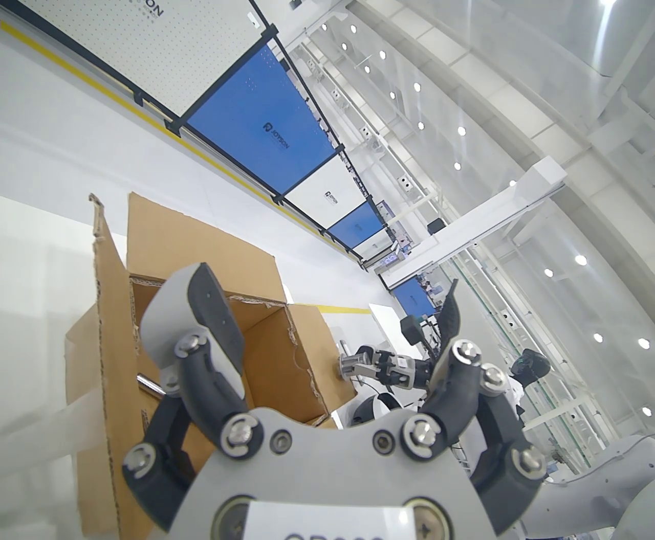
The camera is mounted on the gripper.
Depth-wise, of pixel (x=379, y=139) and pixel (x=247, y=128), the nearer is pixel (x=247, y=128).
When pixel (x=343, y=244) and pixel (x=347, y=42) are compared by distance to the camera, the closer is pixel (x=343, y=244).
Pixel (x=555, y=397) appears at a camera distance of 517 centimetres.
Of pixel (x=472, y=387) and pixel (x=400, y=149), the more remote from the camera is pixel (x=400, y=149).
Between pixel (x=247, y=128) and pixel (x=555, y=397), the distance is 776 centimetres.
